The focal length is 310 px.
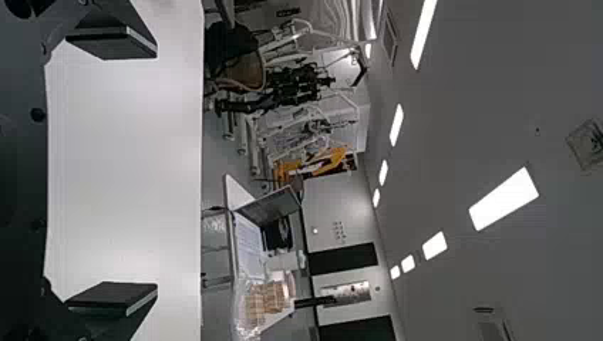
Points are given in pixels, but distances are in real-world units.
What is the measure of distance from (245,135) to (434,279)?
4.203 m

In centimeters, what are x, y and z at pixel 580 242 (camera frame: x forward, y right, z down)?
(210.6, 188.6, 50.4)

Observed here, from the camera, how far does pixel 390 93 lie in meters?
6.260

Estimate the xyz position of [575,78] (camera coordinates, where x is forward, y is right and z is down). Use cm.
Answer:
(191.5, 168.0, -56.5)

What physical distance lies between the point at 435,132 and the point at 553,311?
2.473m

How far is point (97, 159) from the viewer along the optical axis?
33.2cm

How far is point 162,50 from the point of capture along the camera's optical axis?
58.7 centimetres

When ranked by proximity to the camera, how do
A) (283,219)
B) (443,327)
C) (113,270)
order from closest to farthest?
(113,270) → (283,219) → (443,327)

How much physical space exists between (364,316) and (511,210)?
7.360 metres

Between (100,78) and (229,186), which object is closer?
(100,78)

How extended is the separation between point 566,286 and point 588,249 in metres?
0.435

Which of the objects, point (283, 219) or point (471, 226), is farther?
point (471, 226)

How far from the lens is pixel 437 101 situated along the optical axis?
13.403 ft

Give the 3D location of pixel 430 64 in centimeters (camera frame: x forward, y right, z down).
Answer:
(407.5, 164.1, -138.8)

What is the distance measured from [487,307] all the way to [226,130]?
3773 mm

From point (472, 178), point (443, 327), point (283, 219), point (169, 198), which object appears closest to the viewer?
point (169, 198)

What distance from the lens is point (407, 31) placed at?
15.444ft

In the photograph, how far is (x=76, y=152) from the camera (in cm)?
30.0

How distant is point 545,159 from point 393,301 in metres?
7.804

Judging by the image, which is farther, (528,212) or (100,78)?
(528,212)

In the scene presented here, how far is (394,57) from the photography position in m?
5.526

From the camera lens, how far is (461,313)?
4540 mm

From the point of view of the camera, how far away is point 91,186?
0.315 metres
